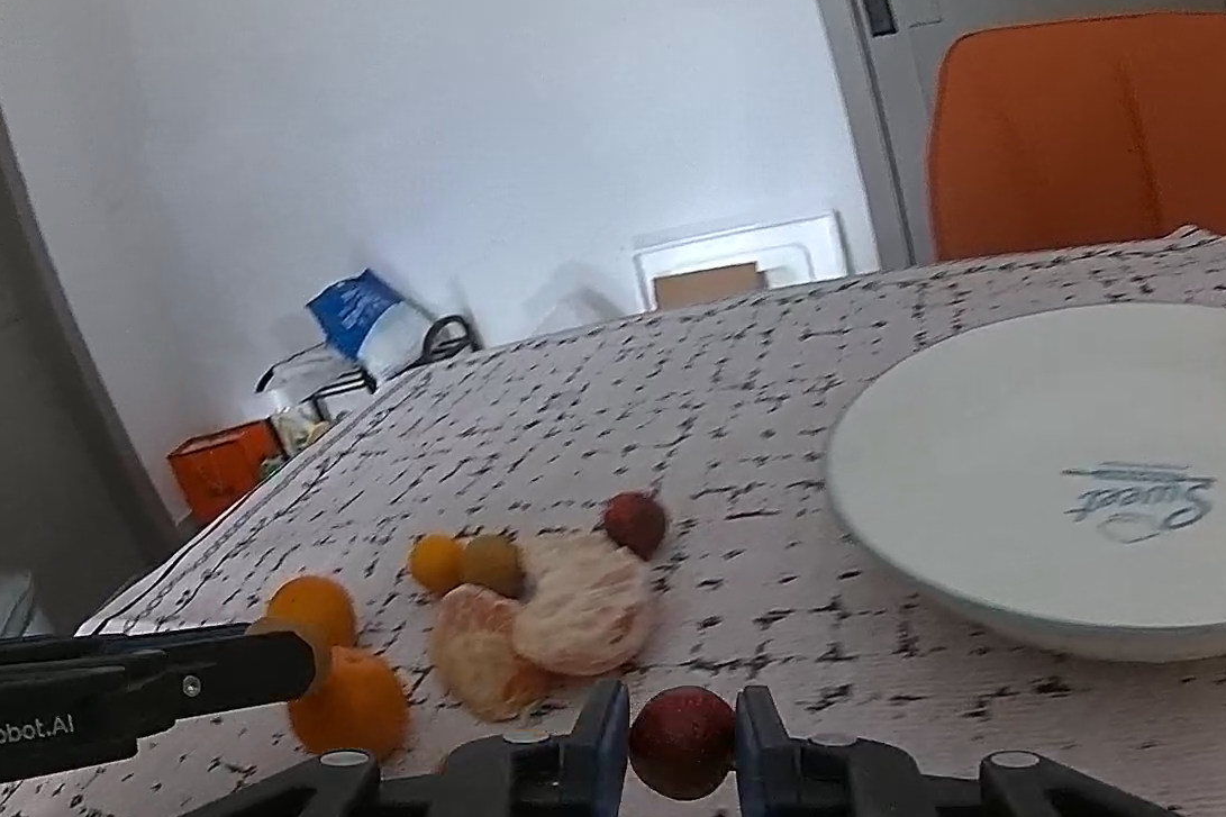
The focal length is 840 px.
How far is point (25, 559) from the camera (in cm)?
200.8
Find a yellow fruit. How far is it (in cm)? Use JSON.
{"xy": [436, 562], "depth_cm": 33.1}
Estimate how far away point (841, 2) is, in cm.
144.5
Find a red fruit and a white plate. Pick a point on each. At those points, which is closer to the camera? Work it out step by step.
Red fruit: at (679, 744), depth ≈ 12.3 cm
White plate: at (1098, 481), depth ≈ 26.8 cm
Comparison: 12.3 < 26.8
Closer: red fruit
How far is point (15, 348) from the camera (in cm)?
200.2
